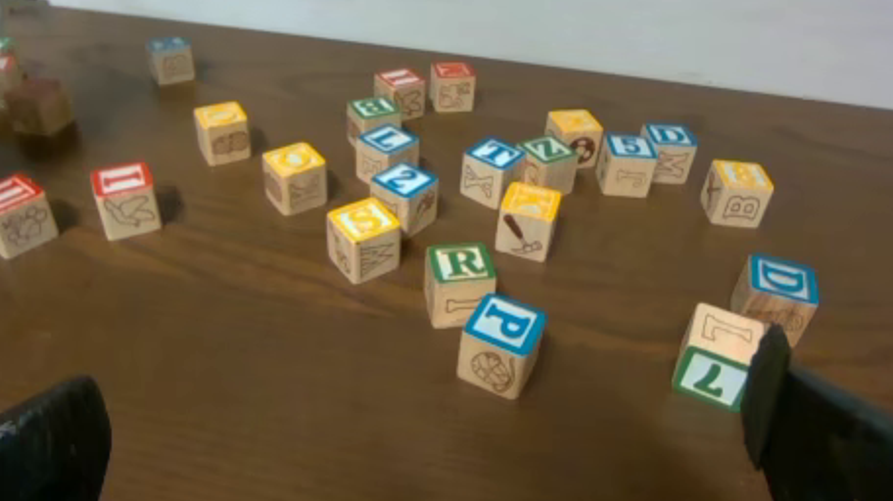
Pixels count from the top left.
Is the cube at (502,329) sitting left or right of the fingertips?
Right.
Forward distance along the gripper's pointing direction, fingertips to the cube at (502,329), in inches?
Roughly 6.2 inches.
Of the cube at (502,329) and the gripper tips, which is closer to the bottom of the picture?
The gripper tips.
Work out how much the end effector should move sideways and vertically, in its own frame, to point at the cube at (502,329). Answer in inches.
Right: 1.4 inches and down: 3.8 inches.
